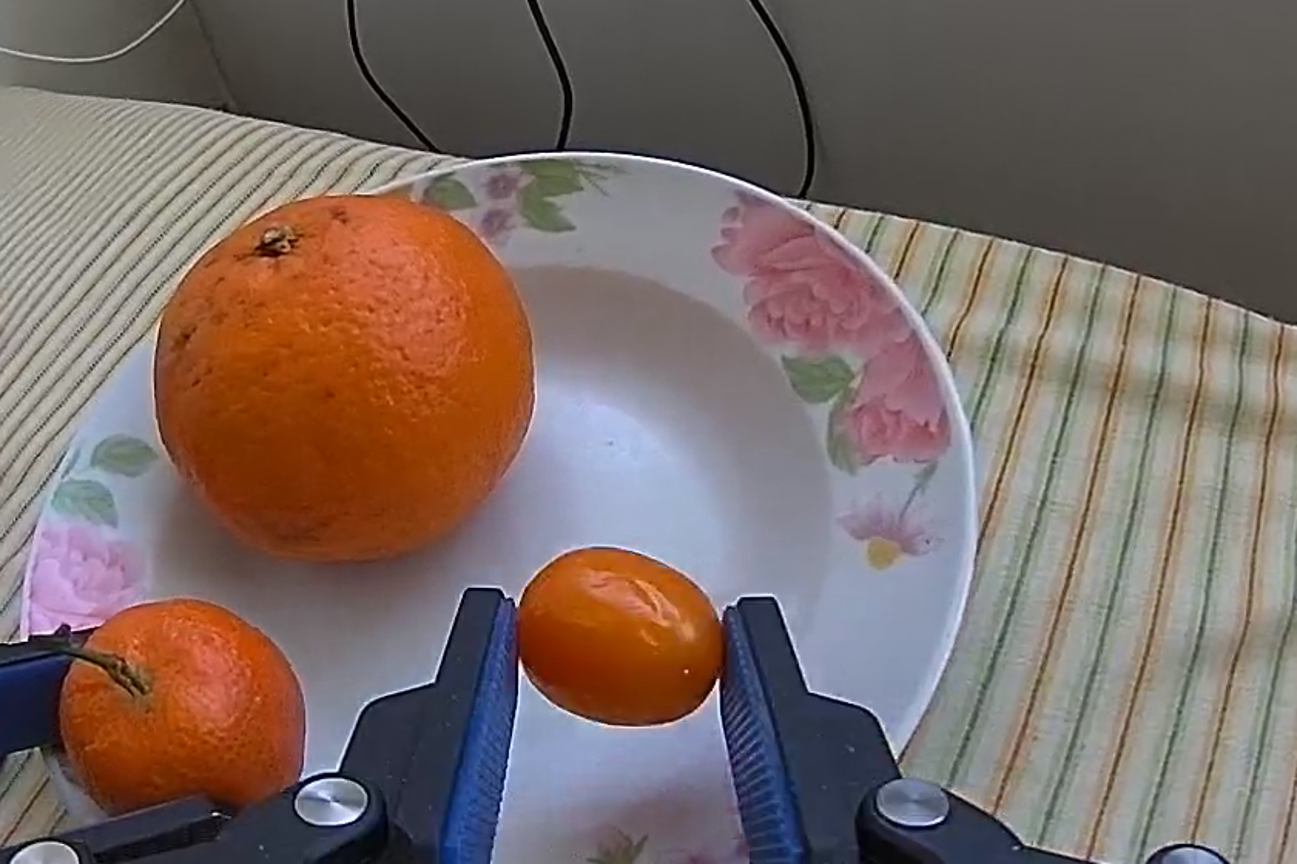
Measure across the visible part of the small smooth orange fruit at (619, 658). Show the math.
Actual span ≈ 2.2 cm
Edge pixels: (619, 550), (619, 727)
Span in the image = 727 - 550 = 177 px
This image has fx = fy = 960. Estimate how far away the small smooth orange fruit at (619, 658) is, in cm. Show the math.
Depth = focal length · actual span / span in the image = 960 · 2.2 / 177 = 11.9 cm
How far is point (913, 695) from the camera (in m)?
0.121
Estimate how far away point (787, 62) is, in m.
0.396
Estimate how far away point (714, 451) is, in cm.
18.5
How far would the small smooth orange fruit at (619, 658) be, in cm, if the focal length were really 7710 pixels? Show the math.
Depth = focal length · actual span / span in the image = 7710 · 2.2 / 177 = 95.8 cm
